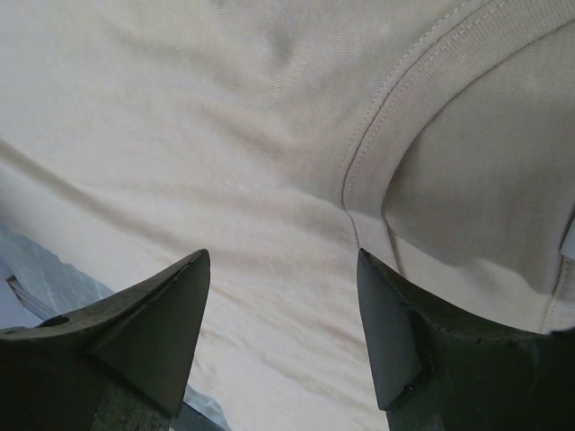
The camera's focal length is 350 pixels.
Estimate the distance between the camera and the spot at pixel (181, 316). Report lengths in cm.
11.1 centimeters
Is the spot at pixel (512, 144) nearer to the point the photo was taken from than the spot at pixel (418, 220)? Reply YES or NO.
YES
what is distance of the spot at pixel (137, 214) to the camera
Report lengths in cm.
27.6 centimeters
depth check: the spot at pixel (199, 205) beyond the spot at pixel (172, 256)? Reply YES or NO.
NO
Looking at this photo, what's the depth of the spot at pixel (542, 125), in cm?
11.0 centimeters
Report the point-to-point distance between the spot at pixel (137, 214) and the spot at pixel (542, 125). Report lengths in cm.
26.3 centimeters
